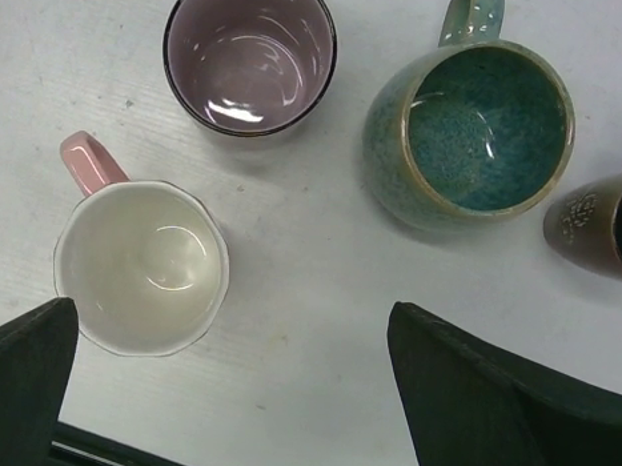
Suppose a toss meant for the dark brown mug at 610,227 hit the purple mug at 249,43 instead. Did it go wide to the right or left of the target, as seen by the camera?
Left

Which of the purple mug at 249,43 or the dark brown mug at 610,227 would a right-to-left scan of the image pass over second?
The purple mug

